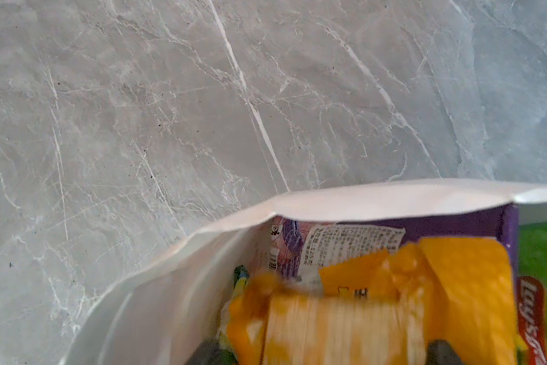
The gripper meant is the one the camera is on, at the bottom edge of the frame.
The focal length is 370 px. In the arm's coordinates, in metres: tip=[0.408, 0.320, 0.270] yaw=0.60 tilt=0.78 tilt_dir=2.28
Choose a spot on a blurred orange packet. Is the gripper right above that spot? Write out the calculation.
Blurred orange packet: pixel (343, 364)
Going straight down, the gripper lands at: (321, 352)
Offset right in the picture ≈ 0.006 m
Offset up in the picture ≈ -0.003 m
Picture right, in the arm's axes = (cos(yaw), sin(yaw)) = (cos(0.60), sin(0.60)) = (0.825, 0.565)
Picture up, in the arm's axes = (-sin(yaw), cos(yaw)) = (-0.565, 0.825)
Move = offset right × picture right + offset up × picture up = 0.006 × (0.825, 0.565) + (-0.003) × (-0.565, 0.825) = (0.007, 0.001) m
New position = tip + move = (0.408, 0.320) + (0.007, 0.001) = (0.415, 0.321) m
Distance to move = √(0.007² + 0.001²) = 0.007 m
Lined up (within 0.02 m)? 0.007 < 0.02, so yes
